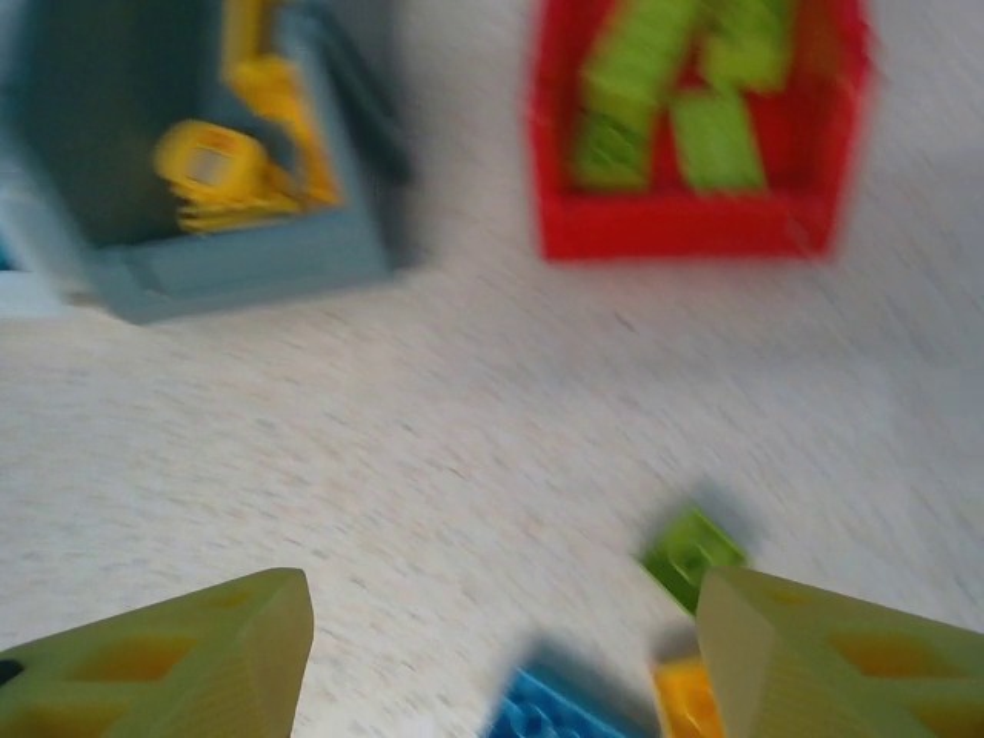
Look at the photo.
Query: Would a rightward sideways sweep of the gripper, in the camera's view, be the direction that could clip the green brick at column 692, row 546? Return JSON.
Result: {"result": "yes"}
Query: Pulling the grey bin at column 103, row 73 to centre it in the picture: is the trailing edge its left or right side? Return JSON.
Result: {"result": "left"}
